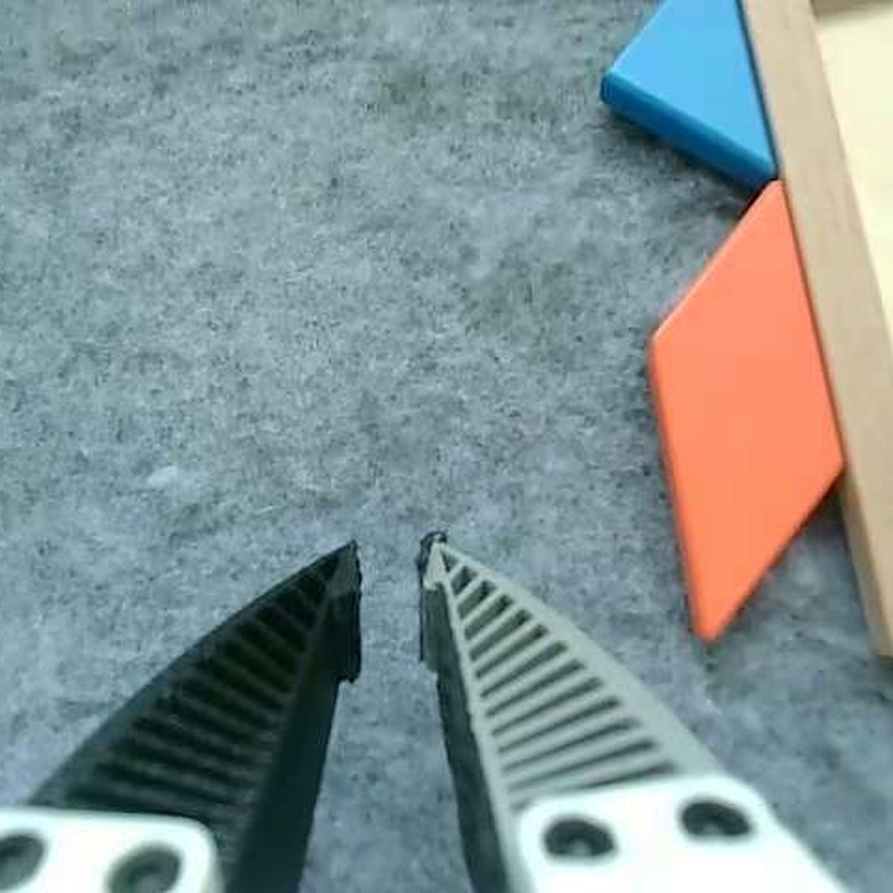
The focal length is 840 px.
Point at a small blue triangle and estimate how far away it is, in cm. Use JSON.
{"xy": [685, 79], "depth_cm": 14.4}
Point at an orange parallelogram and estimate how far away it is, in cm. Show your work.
Pixel: (743, 400)
Opposite edges: (659, 426), (829, 395)
Size in the image = sqrt((829 - 659)^2 + (426 - 395)^2) = 173 px
Physical size ≈ 2.6 cm
Depth = focal length * physical size / size in the image = 840 * 2.6 / 173 = 12.6 cm
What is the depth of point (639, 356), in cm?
14.6
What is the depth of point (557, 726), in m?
0.094
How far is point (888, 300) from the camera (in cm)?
13.7
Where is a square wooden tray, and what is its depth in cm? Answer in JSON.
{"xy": [879, 88], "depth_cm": 14.4}
